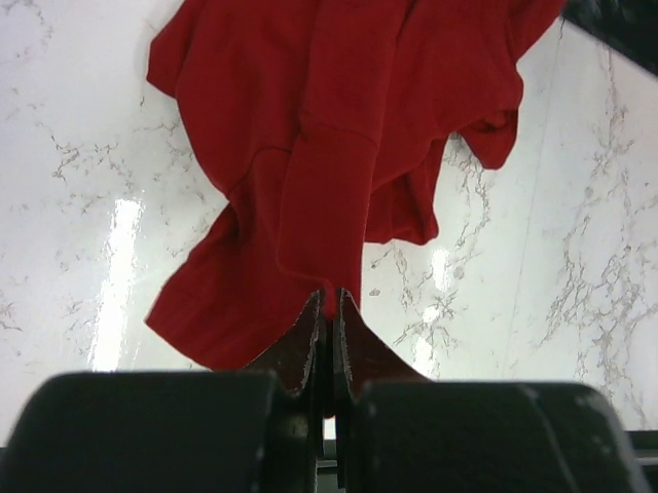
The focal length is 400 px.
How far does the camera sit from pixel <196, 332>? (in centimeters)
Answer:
around 29.4 cm
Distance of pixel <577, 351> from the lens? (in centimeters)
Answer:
around 46.7 cm
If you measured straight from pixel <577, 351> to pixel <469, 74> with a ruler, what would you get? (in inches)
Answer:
around 13.6 in
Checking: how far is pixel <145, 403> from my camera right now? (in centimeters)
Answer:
around 3.3 cm
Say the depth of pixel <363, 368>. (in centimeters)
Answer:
around 7.8 cm
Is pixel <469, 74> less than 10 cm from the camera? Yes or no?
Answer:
no
